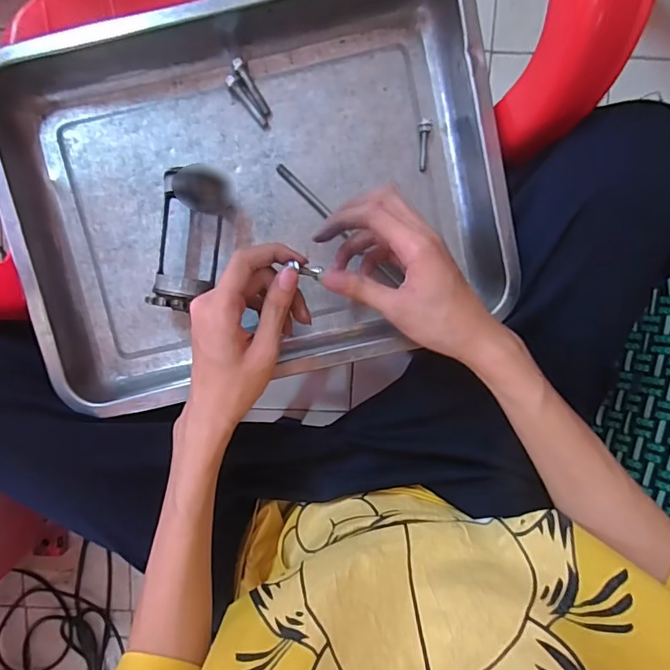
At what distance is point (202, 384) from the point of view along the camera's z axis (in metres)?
0.341

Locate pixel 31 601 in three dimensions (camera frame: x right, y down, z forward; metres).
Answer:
(-0.587, 0.515, 0.854)

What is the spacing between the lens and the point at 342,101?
0.434 meters

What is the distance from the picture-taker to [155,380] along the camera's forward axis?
1.414 ft

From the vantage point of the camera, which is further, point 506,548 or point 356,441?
point 356,441

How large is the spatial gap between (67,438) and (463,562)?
0.346m

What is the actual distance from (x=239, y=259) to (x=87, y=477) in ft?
0.822

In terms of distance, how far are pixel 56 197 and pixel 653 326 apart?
0.723m

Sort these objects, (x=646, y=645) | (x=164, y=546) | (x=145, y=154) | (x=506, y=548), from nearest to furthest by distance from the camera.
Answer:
(x=646, y=645) < (x=164, y=546) < (x=506, y=548) < (x=145, y=154)

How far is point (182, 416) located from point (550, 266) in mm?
293

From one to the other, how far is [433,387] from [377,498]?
0.117 m

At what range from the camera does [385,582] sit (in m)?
0.352

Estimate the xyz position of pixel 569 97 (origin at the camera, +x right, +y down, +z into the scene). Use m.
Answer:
(0.155, -0.157, 0.352)

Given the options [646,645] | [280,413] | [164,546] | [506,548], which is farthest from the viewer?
[280,413]

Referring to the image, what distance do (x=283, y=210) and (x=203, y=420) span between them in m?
0.201

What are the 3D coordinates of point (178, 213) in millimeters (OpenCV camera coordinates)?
(-138, -104, 426)

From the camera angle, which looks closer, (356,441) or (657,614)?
(657,614)

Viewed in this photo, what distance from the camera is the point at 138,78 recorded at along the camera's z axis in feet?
1.383

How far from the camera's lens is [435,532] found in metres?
0.399

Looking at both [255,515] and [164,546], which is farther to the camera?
[255,515]

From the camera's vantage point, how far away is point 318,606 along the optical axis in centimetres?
31.7

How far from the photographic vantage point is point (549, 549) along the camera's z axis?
1.126 ft

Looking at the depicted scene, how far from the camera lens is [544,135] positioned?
0.385 m
